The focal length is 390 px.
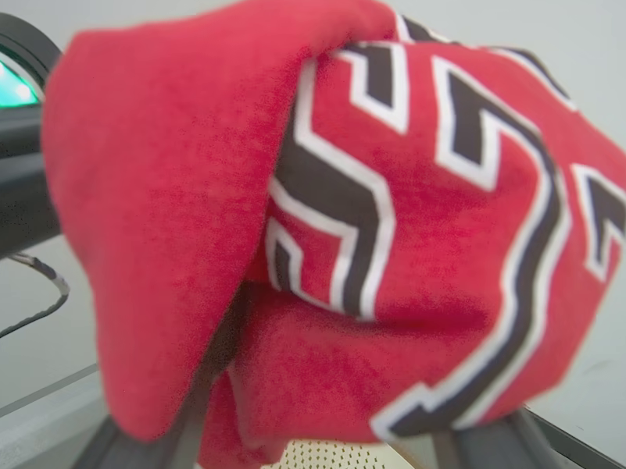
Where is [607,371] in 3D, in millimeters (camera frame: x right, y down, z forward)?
(370, 172, 484)

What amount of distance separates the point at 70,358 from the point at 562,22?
79.1cm

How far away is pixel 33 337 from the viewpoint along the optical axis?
0.531m

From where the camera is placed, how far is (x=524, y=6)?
1.473 feet

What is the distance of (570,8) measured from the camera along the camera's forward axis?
419mm

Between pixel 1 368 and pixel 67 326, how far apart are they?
0.110 meters

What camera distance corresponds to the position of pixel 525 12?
0.451m

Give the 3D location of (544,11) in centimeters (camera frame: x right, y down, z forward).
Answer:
(25.9, -25.0, 43.8)

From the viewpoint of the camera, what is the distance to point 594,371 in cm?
49.6

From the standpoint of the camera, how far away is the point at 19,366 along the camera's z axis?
1.770 feet

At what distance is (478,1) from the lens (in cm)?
48.3

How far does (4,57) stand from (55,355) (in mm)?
593

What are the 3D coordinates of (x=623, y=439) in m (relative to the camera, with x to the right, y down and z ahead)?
(0.400, 0.265, 0.489)

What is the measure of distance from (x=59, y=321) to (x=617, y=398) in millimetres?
764

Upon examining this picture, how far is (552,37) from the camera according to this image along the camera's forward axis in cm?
43.9

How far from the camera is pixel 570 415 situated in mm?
532
